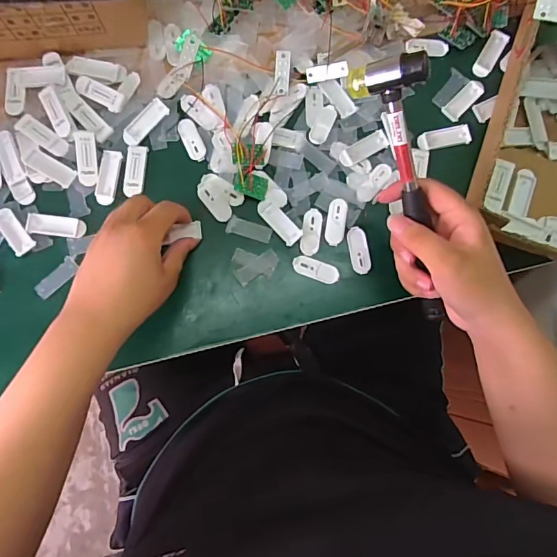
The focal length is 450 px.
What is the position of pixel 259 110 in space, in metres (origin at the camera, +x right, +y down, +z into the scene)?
(-0.020, -0.185, 0.490)

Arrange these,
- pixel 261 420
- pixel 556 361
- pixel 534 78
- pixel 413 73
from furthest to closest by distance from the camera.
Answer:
pixel 534 78, pixel 261 420, pixel 556 361, pixel 413 73

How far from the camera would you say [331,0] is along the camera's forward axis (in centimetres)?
48.4

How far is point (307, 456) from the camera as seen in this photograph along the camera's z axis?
41.7 centimetres

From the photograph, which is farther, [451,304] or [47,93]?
[47,93]

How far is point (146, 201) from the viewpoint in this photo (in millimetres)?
436

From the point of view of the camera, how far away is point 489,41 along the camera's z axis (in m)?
0.510

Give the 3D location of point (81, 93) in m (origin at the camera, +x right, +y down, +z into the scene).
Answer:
(-0.212, -0.200, 0.481)

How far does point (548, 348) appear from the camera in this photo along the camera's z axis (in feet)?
1.199

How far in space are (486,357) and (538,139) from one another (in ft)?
0.841

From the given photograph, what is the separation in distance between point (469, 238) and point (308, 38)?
289 mm

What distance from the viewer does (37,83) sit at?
48.2 centimetres

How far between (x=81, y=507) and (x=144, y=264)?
103.5 centimetres

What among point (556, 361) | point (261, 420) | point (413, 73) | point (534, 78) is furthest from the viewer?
point (534, 78)

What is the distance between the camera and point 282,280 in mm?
473

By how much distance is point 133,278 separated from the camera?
0.388 meters

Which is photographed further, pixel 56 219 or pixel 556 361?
pixel 56 219

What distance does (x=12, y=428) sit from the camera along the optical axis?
13.81 inches

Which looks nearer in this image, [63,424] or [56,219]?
[63,424]

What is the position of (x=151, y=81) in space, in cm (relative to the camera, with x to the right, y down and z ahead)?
(-14.0, -21.8, 49.0)

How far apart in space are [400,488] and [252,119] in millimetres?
387

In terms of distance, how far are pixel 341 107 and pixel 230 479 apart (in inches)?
15.78

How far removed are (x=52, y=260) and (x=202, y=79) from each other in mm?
253
